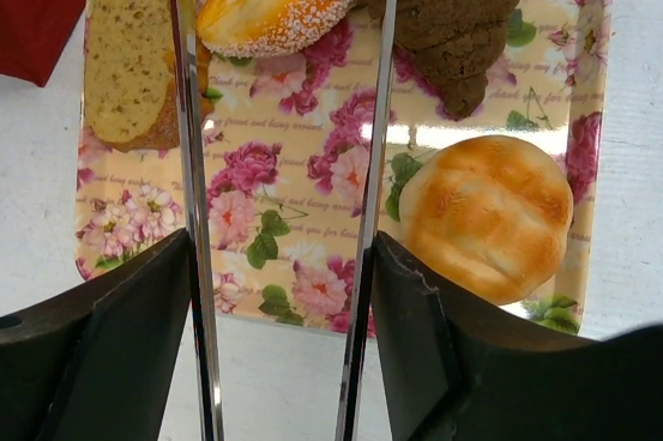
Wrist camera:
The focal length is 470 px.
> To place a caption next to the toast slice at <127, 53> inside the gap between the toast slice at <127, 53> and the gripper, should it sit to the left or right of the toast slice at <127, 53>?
right
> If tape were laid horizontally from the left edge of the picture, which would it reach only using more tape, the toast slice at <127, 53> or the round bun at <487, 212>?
the round bun
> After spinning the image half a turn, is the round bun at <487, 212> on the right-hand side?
no
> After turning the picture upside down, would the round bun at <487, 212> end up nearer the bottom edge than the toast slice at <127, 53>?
no
